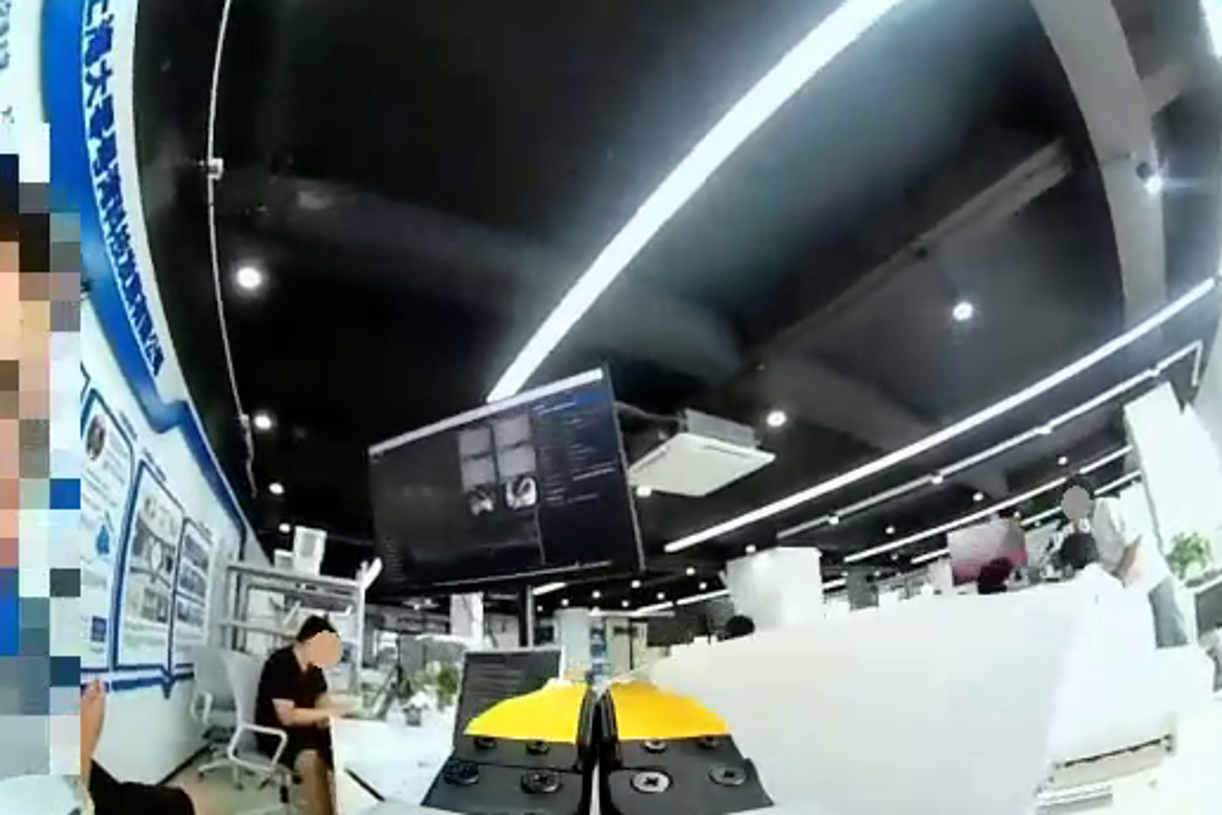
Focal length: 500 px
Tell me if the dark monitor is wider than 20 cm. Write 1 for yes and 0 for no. 1
